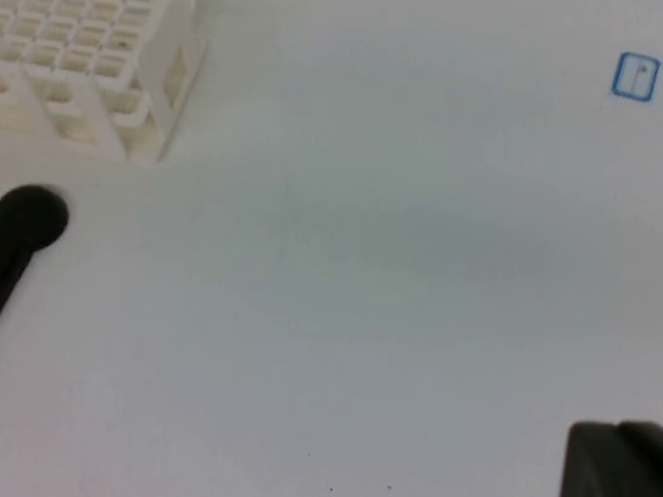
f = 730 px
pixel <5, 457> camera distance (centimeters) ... 39.2
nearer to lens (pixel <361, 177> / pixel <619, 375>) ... pixel <619, 375>
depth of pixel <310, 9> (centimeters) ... 53.2
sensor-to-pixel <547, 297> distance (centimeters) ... 42.9
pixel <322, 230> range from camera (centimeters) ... 45.2
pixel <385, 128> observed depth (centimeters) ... 48.5
